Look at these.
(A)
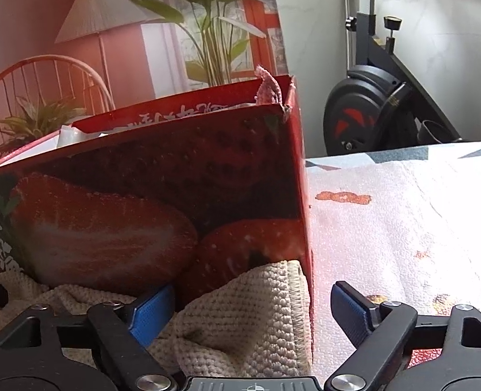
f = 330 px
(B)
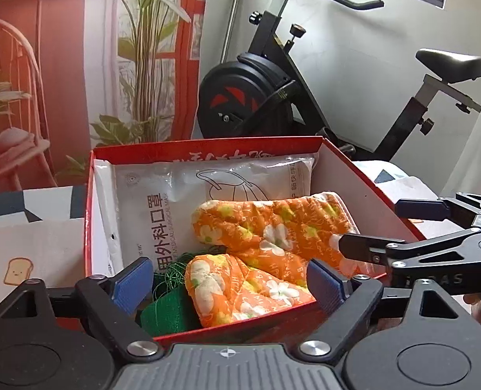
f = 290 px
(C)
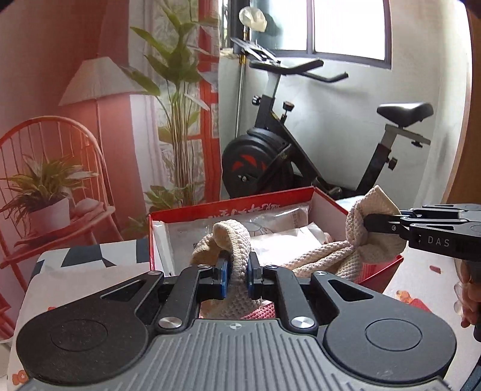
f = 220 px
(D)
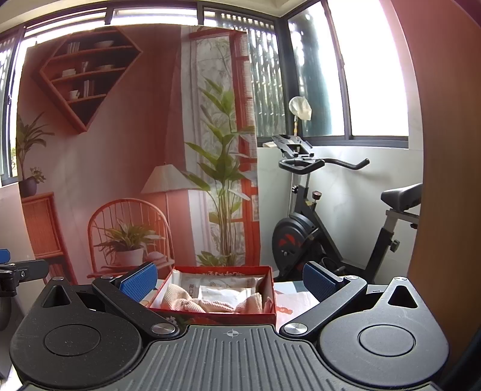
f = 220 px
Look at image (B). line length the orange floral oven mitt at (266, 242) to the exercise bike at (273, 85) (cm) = 76.9
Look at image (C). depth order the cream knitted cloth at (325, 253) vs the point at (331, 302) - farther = cream knitted cloth at (325, 253)
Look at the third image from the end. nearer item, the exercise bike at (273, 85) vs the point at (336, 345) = point at (336, 345)
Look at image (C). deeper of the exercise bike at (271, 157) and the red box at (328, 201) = exercise bike
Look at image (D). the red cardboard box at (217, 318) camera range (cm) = 47.2
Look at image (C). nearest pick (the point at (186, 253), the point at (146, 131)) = point at (186, 253)
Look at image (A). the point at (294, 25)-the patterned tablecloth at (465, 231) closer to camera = patterned tablecloth at (465, 231)
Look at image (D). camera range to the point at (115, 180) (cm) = 94.2
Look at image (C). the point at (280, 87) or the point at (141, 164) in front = point at (141, 164)
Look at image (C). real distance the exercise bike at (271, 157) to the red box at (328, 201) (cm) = 66.6
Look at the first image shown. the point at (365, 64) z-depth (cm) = 98.1
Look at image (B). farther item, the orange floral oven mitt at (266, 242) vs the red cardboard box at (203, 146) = red cardboard box
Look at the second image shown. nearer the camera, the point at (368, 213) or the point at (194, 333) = point at (194, 333)
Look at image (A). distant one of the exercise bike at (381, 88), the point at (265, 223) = exercise bike at (381, 88)
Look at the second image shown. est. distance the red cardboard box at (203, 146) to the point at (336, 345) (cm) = 27.3
